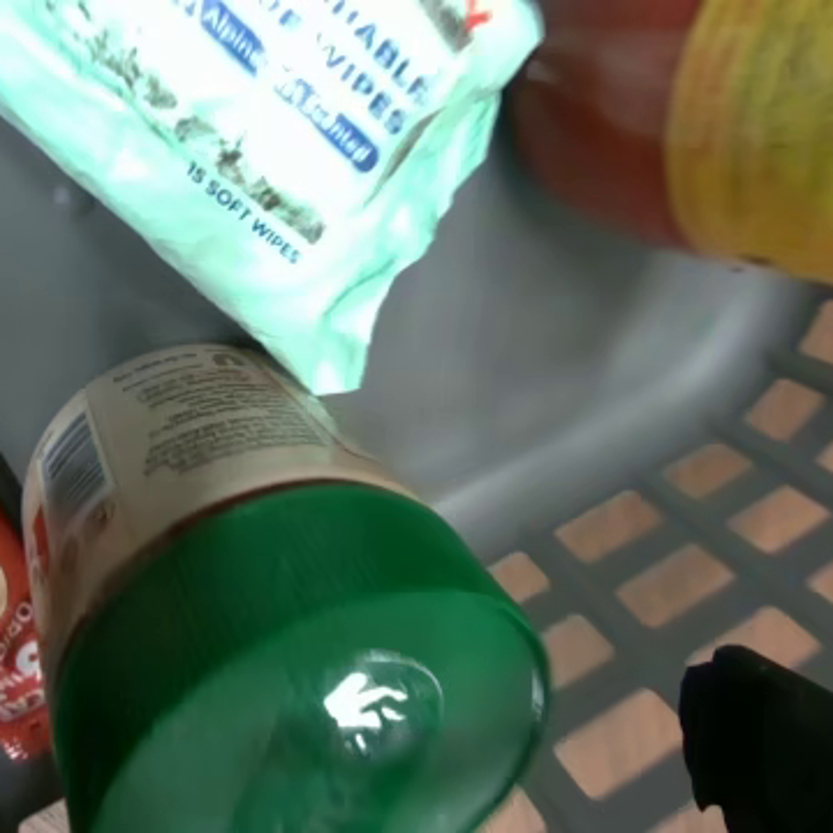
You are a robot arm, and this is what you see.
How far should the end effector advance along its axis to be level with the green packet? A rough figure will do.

38 millimetres or so.

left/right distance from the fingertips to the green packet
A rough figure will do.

That's 10 millimetres left.

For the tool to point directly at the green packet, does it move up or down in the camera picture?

The answer is up.

